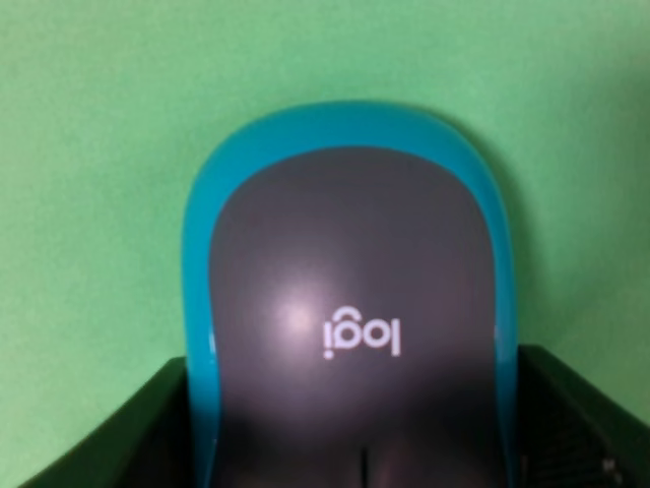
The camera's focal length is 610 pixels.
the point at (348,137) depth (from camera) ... 10 centimetres.
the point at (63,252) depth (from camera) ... 12 centimetres.
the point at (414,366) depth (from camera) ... 9 centimetres.
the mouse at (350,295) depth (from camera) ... 9 centimetres.
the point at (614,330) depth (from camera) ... 13 centimetres.
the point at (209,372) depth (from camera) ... 10 centimetres.
